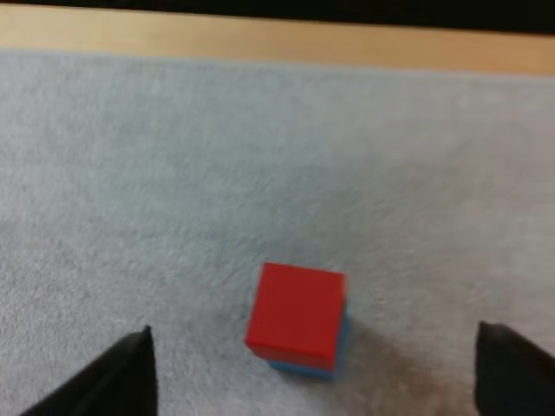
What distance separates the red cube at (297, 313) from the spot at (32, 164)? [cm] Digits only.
25.5
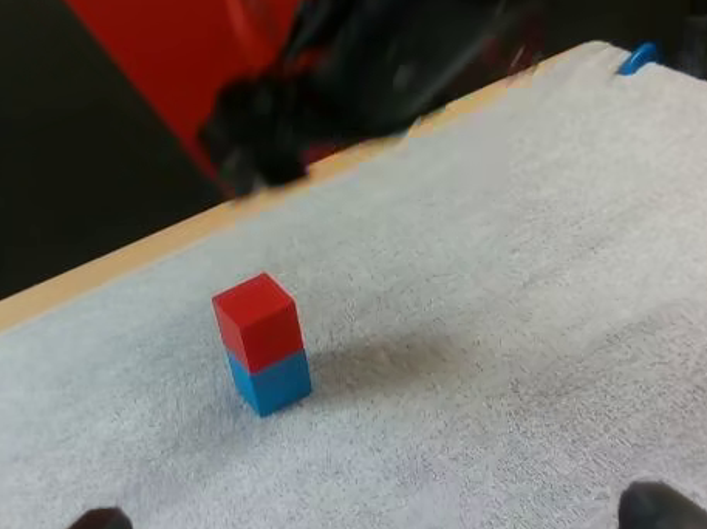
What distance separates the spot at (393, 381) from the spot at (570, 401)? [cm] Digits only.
11.3
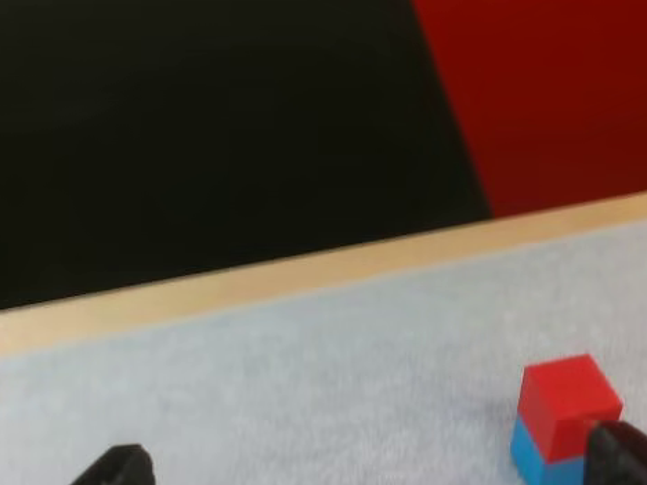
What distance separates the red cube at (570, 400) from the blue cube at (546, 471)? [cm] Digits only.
4.9
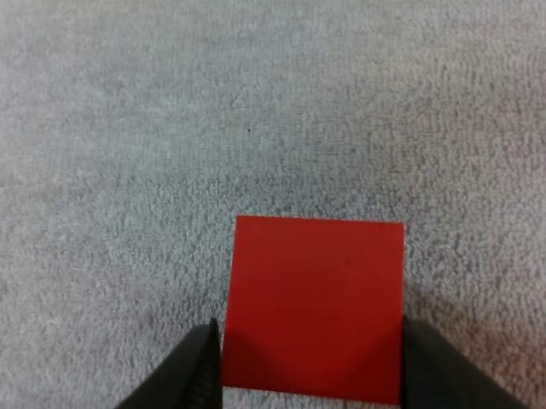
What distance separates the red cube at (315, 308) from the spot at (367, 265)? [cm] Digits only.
1.5
